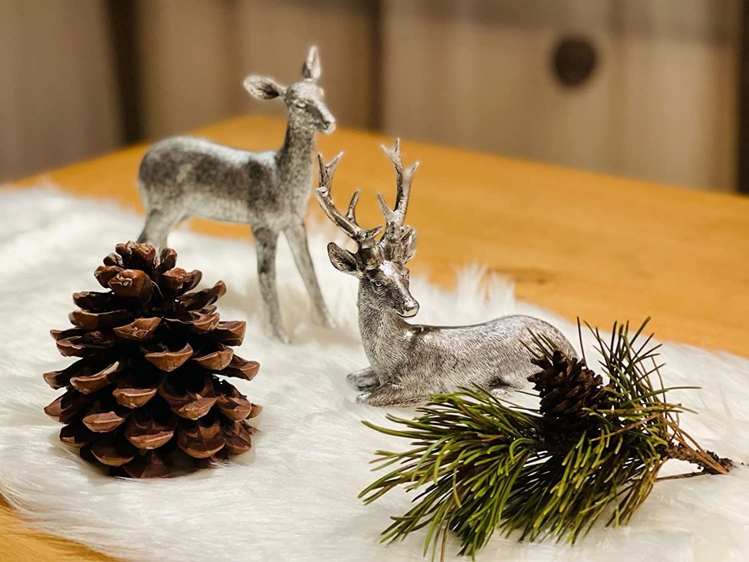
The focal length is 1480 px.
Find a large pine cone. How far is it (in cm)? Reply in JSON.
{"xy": [150, 368], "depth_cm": 63.5}
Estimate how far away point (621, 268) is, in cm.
90.6
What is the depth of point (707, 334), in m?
0.797
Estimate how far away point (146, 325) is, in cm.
62.4
